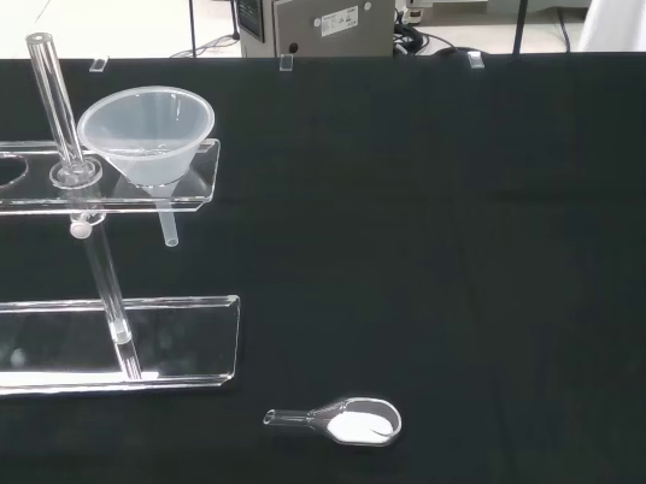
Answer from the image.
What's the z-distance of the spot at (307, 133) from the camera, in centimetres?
91.0 centimetres
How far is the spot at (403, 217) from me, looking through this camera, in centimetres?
78.3 centimetres
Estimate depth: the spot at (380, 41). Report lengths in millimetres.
2084 millimetres
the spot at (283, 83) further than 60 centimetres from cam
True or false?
True
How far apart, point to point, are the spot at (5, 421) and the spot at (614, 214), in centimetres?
61.6 centimetres
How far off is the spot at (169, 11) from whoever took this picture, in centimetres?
276.1 centimetres
